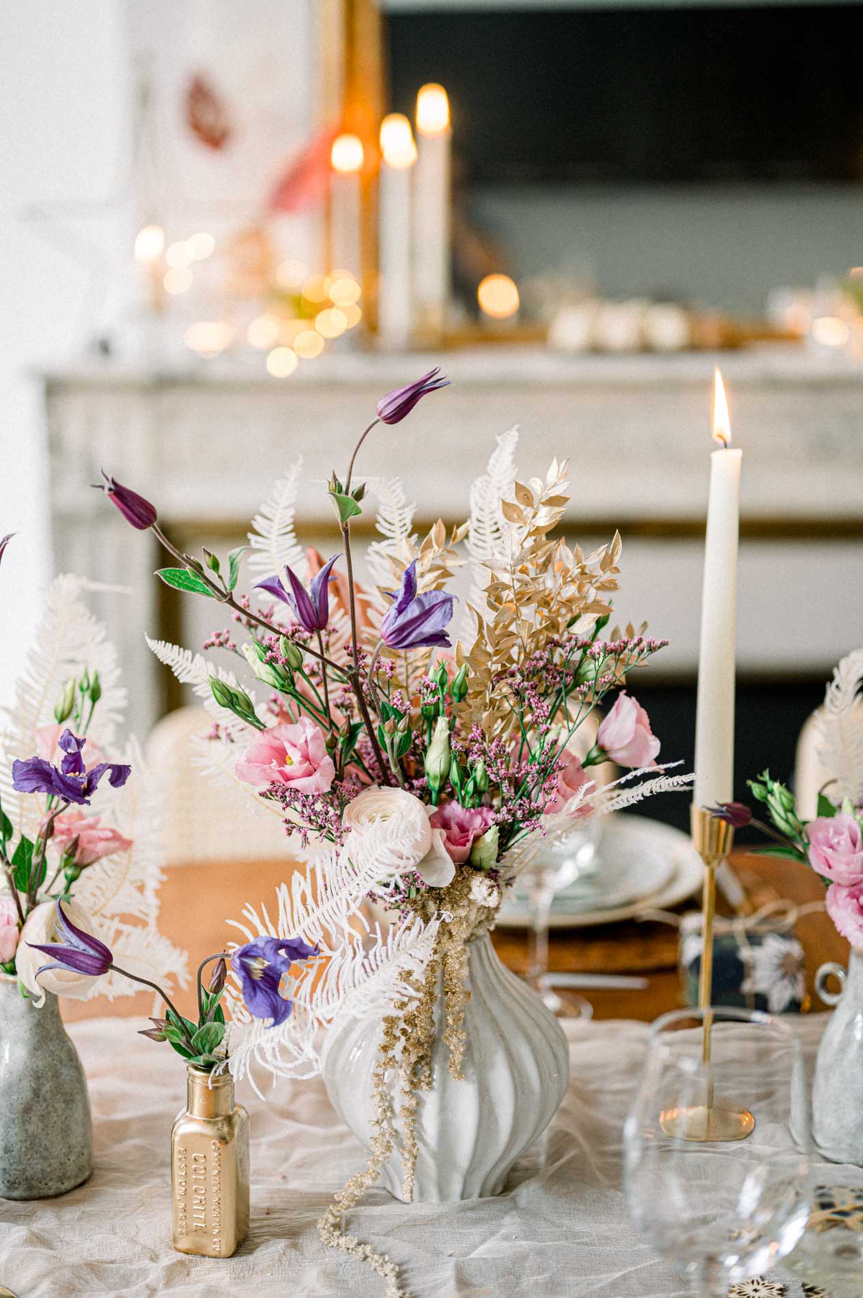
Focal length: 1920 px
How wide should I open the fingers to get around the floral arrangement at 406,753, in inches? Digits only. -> 11.3
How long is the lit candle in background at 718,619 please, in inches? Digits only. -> 9.3
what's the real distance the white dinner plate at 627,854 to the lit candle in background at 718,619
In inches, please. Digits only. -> 23.1
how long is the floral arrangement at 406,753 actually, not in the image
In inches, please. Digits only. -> 17.8
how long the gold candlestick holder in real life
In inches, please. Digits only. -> 6.3
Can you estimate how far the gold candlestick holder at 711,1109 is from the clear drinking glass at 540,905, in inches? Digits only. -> 16.8
